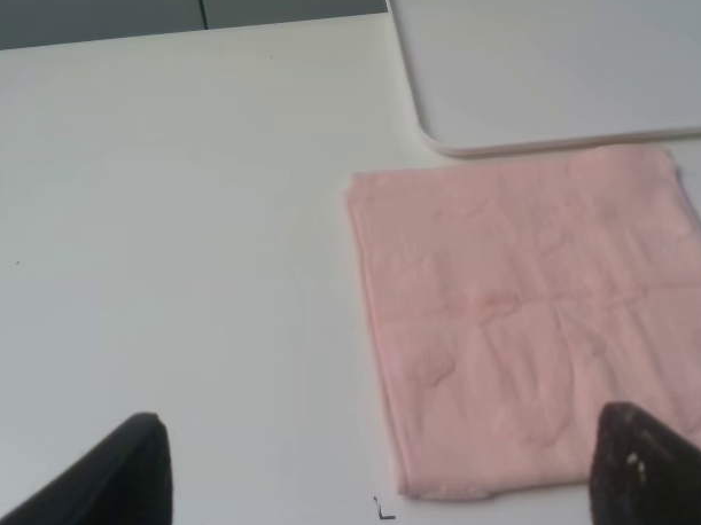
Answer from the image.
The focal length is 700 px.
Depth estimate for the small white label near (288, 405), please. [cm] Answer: I can't answer that: there isn't a small white label in the photo.
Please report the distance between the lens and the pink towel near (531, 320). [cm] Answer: Looks like 44.2 centimetres.
